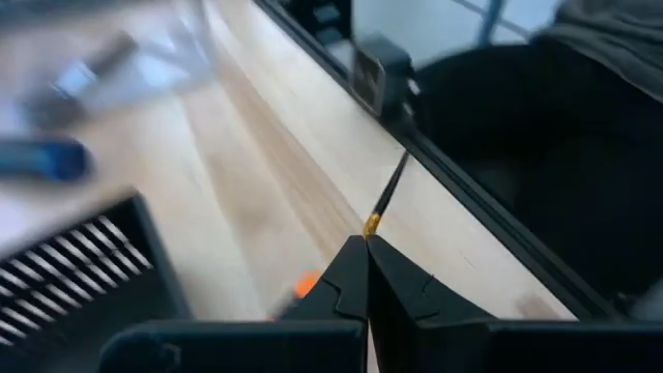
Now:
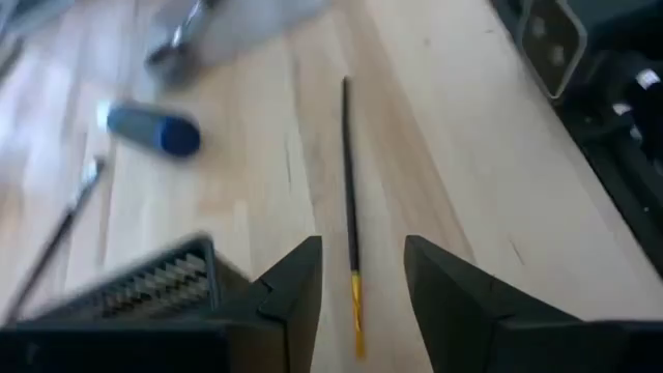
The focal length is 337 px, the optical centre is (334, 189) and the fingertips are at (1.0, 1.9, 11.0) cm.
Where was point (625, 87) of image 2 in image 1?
[407, 96]
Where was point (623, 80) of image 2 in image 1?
[405, 91]
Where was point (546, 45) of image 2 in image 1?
[366, 82]
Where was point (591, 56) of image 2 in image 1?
[388, 80]
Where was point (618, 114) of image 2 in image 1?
[410, 114]
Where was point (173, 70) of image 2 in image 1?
[60, 118]
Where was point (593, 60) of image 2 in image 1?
[390, 83]
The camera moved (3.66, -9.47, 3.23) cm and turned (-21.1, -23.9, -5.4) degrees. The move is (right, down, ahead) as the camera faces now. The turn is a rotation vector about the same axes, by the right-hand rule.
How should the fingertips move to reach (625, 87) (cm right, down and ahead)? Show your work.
Match in image 1: (407, 96)
Lens distortion: small
Corrected for the turn = (407, 96) rotated by (21.1, 23.9, 5.4) degrees = (645, -90)
Disparity in y = -90 - 87 = -177 px
Pixels from centre = -90 - 189 = -279 px
Depth = (focal length * move down - pixels from centre * move ahead) / disparity = (337 * (-9.47) - (-279) * 3.23) / (-177) = (-3191.39 - (-901.17)) / (-177) = -2290.22 / (-177) = 12.9 cm
Right of the camera ~ 11.3 cm
Down from the camera ~ -4.0 cm
From the fingertips = (right, down, depth) - fingertips = (11.3, -4.0, 12.9) - (1.0, 1.9, 11.0) = (10.3, -5.9, 1.9) cm
If I closed now, would that point be between the fingertips? no
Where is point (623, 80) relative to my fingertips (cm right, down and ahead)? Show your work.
Match in image 1: (405, 91)
Lens distortion: small
Corrected for the turn = (405, 91) rotated by (21.1, 23.9, 5.4) degrees = (643, -99)
Disparity in y = -99 - 80 = -179 px
Pixels from centre = -99 - 189 = -288 px
Depth = (focal length * move down - pixels from centre * move ahead) / disparity = (337 * (-9.47) - (-288) * 3.23) / (-179) = (-3191.39 - (-930.24)) / (-179) = -2261.15 / (-179) = 12.6 cm
Right of the camera ~ 10.9 cm
Down from the camera ~ -4.2 cm
From the fingertips = (right, down, depth) - fingertips = (10.9, -4.2, 12.6) - (1.0, 1.9, 11.0) = (9.9, -6.1, 1.6) cm
If I closed now, would that point be between the fingertips? no
